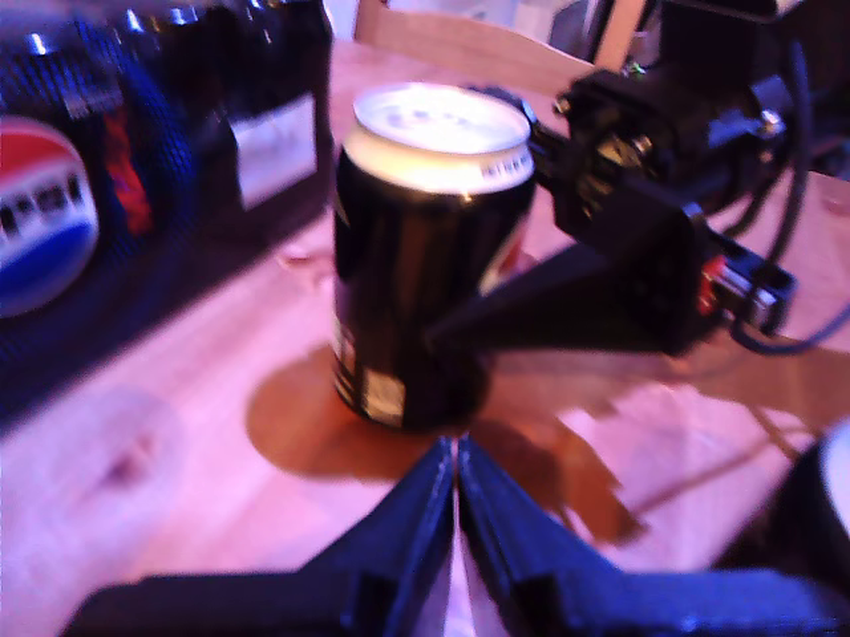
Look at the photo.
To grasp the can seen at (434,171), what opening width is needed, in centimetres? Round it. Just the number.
5
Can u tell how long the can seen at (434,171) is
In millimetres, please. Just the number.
121
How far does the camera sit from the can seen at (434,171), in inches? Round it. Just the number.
6
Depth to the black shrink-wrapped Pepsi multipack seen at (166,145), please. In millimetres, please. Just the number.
224
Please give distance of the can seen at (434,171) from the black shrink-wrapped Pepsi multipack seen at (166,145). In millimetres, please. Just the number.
119
